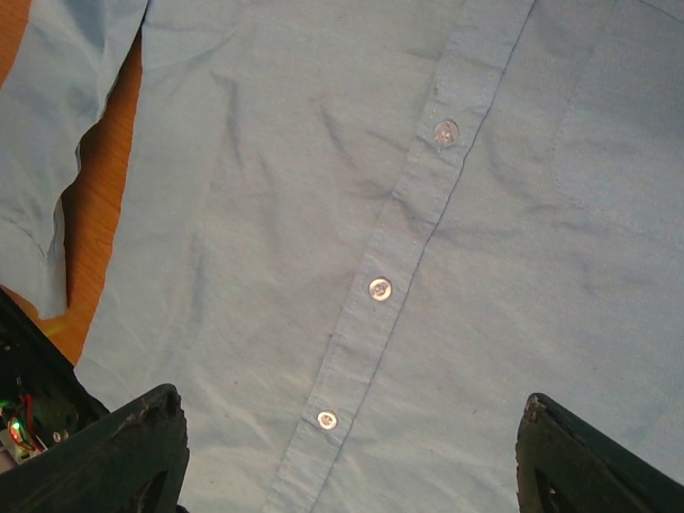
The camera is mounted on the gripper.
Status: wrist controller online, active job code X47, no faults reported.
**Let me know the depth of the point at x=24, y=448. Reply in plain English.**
I'd say 413 mm.

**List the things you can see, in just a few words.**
Blue button-up shirt, wooden surface, black gripper fingers, small electronics

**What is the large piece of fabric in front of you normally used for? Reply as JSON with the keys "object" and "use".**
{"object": "shirt", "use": "worn as clothing on the upper body"}

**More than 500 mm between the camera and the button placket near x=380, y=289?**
no

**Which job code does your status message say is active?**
The active job code is X47.

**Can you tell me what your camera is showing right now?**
A light blue button-up shirt is spread out on an orange-brown wooden surface, with black gripper fingers at the bottom of the view.

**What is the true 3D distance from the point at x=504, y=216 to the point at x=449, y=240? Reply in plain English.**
Roughly 28 mm.

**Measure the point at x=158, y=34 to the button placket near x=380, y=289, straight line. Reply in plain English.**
It comes to 218 mm.

